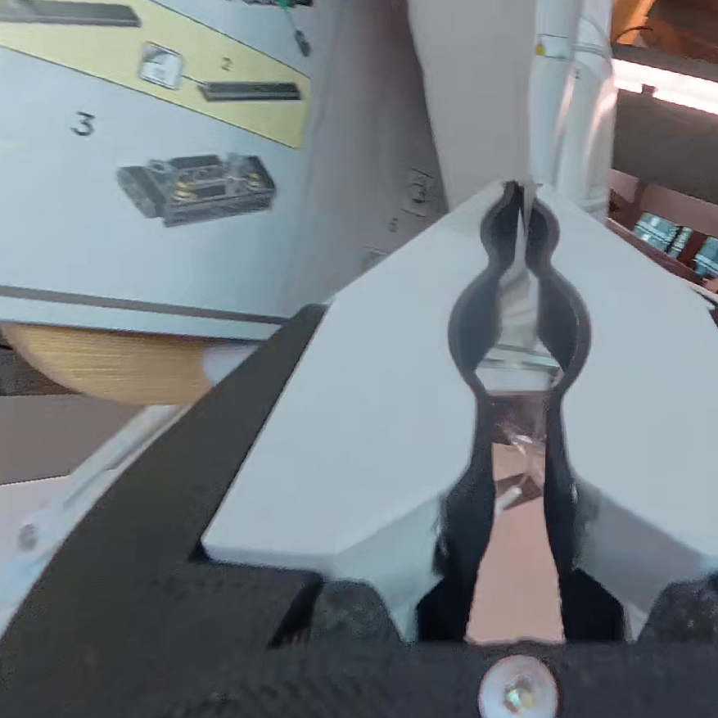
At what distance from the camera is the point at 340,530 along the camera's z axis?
0.237ft

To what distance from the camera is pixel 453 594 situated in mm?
318

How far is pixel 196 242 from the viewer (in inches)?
7.06

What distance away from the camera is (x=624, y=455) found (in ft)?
0.236

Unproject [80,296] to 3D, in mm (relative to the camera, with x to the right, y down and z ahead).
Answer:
(-57, -16, 165)

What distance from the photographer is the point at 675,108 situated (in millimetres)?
484

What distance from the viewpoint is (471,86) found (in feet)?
0.442

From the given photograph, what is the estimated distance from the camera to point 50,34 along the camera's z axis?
0.152m

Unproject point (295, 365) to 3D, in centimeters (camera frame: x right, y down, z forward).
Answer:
(-0.7, 0.0, 9.2)

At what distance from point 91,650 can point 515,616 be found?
1.428 ft

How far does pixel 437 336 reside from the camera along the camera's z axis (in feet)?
0.300

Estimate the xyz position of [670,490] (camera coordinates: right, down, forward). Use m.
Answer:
(0.034, 0.014, 0.067)

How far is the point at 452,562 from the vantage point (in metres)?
0.078
